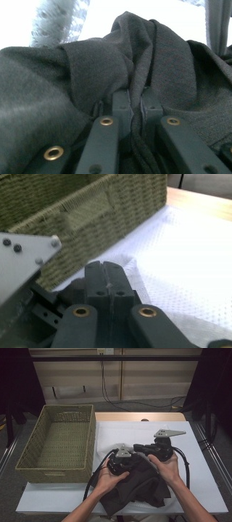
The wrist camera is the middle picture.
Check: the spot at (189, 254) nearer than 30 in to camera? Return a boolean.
True
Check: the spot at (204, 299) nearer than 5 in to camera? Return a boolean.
False
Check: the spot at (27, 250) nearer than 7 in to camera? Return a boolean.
True
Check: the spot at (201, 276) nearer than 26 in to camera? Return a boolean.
True
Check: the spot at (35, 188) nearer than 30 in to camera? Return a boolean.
True
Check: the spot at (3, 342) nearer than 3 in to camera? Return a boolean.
False
